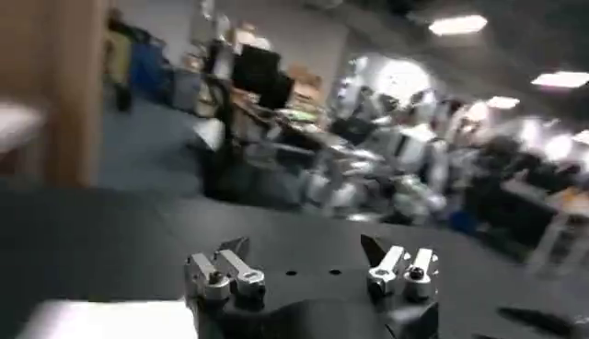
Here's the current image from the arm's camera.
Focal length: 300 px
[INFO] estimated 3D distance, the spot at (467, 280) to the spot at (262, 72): 2.07 m
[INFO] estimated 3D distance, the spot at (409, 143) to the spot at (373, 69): 4.34 m
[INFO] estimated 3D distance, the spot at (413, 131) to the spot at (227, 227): 1.83 m
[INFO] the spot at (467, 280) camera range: 0.58 m
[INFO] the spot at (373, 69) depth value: 5.90 m
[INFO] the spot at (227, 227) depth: 0.52 m
